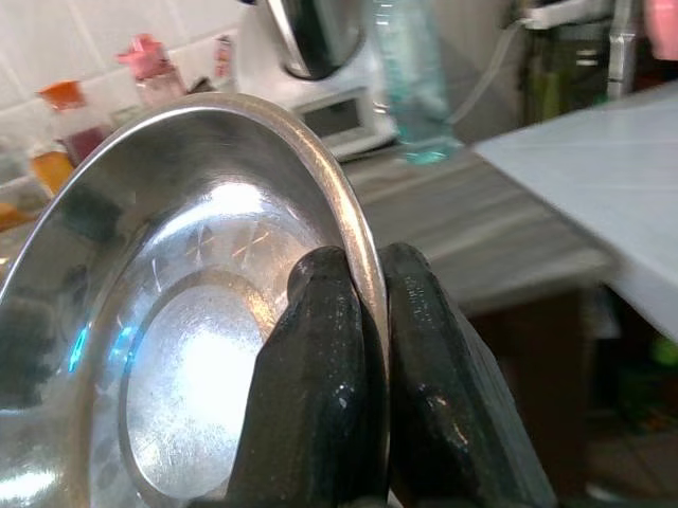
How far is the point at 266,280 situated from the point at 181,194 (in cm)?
5.3

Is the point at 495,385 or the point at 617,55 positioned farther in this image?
the point at 617,55

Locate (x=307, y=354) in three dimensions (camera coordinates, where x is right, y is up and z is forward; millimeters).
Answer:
(-4, -15, 61)

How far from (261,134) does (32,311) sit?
127 millimetres

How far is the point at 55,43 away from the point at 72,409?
0.922 metres

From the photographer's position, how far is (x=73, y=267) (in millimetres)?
173

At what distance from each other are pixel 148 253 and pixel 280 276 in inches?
2.81

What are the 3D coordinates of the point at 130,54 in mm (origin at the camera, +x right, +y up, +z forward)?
(-327, 309, 684)

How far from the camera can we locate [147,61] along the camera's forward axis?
26.78 inches

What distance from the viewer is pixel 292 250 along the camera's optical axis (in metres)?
0.132

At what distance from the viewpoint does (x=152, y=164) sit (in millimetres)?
153

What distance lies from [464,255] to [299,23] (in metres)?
0.434

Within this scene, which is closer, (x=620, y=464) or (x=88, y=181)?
(x=88, y=181)

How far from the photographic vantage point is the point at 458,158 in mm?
516

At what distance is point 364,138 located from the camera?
60.4 centimetres

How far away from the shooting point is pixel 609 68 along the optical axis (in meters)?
0.548

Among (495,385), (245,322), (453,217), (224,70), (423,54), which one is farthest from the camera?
(224,70)

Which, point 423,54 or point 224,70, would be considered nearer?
point 423,54

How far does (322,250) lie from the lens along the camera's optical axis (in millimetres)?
87

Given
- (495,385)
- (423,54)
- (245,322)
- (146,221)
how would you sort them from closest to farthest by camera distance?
(495,385), (245,322), (146,221), (423,54)

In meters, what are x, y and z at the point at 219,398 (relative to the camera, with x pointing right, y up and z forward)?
(-0.036, -0.046, 0.132)

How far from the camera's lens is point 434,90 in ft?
1.618

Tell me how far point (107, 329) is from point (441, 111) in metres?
0.441
